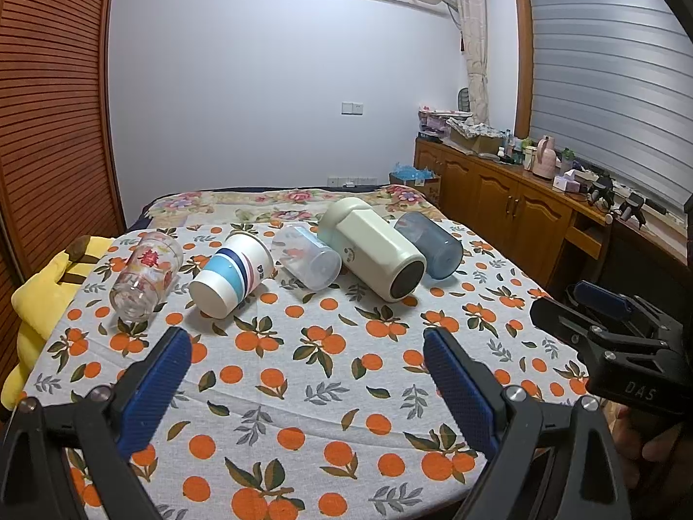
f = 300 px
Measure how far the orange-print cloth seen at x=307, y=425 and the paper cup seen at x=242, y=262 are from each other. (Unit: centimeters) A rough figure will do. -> 18 cm.
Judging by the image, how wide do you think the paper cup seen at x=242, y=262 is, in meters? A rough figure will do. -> 0.06 m.
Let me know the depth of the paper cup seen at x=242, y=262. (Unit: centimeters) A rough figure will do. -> 31 cm.
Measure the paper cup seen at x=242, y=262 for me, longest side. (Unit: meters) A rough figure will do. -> 0.10 m.
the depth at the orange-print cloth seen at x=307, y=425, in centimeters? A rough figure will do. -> 20 cm.
